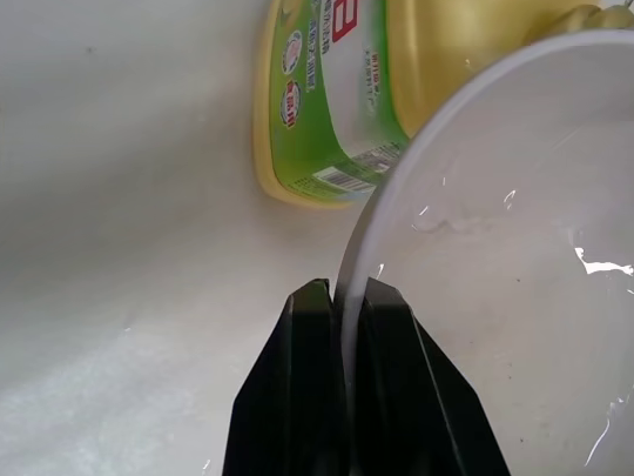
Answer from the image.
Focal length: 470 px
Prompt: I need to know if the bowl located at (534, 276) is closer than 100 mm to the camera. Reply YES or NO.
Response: NO.

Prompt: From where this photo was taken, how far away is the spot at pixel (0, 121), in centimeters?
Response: I'd estimate 18.4 cm.

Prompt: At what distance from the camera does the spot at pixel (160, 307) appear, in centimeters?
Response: It's 21.3 cm away.

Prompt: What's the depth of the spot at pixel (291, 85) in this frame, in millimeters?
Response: About 192 mm from the camera.

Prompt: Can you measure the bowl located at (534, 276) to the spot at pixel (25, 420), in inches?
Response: Looks like 7.9 in.

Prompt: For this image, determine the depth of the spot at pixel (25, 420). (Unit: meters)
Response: Roughly 0.187 m from the viewpoint.

